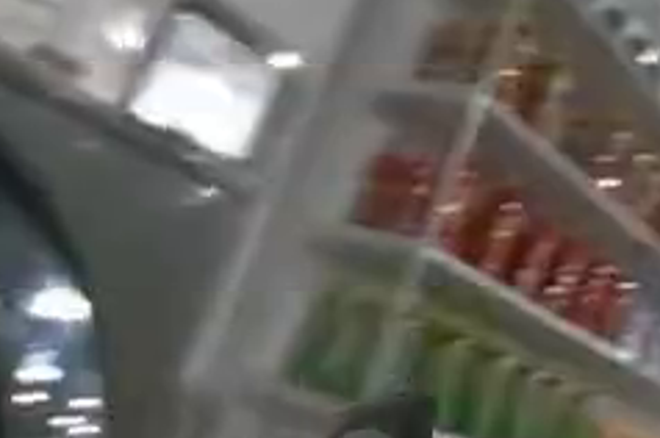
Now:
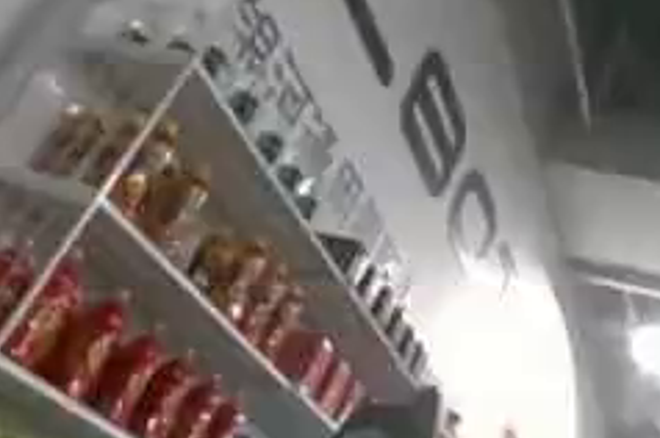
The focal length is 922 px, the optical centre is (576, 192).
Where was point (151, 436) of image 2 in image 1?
[557, 307]
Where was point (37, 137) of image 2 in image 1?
[416, 49]
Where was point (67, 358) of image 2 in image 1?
[481, 244]
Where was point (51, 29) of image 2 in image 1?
out of view
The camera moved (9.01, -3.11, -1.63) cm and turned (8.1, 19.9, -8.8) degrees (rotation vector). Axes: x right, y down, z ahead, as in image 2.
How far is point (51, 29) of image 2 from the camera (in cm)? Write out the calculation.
Match in image 1: out of view, so can't triangulate
Depth by eye ~ 183.9 cm
